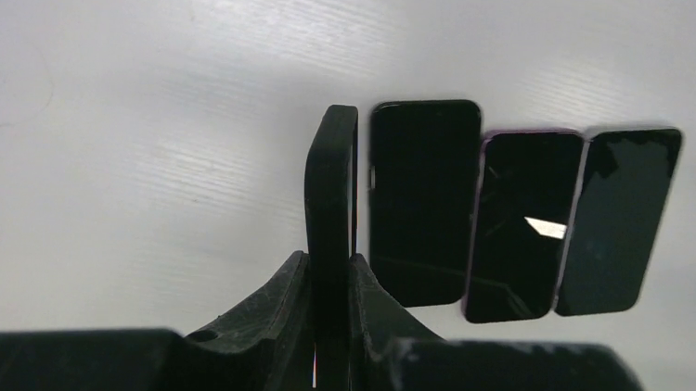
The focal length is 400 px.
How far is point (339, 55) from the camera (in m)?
0.24
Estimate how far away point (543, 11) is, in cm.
24.1
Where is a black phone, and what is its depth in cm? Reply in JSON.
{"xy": [633, 155], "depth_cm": 27.4}
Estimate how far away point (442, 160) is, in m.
0.26
